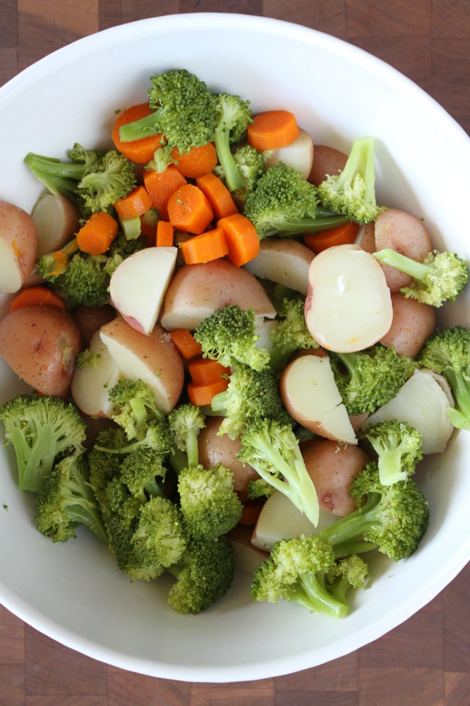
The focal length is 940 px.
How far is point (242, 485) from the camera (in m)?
0.507
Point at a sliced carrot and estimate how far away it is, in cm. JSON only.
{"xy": [136, 145], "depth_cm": 49.8}
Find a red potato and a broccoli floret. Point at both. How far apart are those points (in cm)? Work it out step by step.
Red potato: pixel (333, 472), depth ≈ 49.3 cm
Broccoli floret: pixel (307, 576), depth ≈ 48.0 cm
Offset across the image ≈ 5.3 cm
Depth offset = 49.3 − 48.0 = 1.3 cm
Straight-line distance = √(offset across the image² + depth offset²) = √(5.3² + 1.3²) = 5.5 cm
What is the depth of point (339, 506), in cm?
49.5
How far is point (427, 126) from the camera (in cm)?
47.4
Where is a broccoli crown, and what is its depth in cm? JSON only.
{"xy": [279, 462], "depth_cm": 47.8}
